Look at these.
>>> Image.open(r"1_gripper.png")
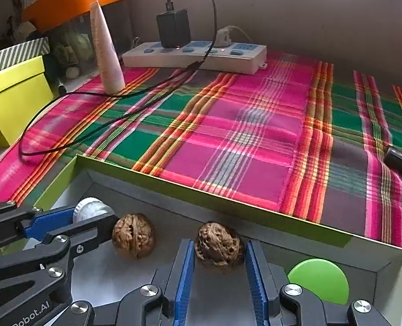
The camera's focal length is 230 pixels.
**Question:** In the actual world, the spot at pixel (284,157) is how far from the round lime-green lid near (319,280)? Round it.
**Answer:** About 5 inches.

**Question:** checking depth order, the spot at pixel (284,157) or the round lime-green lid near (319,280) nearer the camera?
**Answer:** Closer: the round lime-green lid near (319,280)

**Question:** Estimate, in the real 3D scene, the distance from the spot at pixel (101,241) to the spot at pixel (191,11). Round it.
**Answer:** The distance is about 19 inches.

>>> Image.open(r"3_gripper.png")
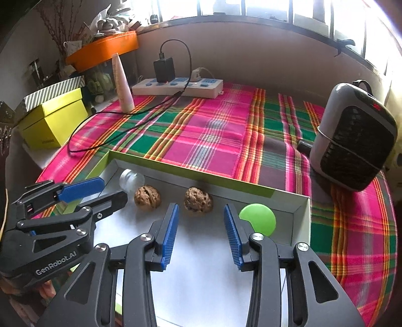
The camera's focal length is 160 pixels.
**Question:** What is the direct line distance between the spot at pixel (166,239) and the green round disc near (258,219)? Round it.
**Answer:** Just about 3 inches.

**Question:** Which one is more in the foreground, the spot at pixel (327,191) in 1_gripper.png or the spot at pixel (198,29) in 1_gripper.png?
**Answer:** Closer: the spot at pixel (327,191) in 1_gripper.png

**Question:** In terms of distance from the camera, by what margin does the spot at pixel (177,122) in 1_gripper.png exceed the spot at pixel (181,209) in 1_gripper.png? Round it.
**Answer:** Approximately 4 inches.

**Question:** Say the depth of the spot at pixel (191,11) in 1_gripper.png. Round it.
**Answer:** Maybe 17 inches.

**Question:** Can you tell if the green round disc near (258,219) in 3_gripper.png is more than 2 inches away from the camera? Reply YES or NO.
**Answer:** YES

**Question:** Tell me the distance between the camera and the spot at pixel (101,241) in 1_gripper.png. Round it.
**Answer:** Approximately 5 inches.

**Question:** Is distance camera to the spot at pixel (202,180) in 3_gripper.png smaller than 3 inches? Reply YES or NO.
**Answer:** NO

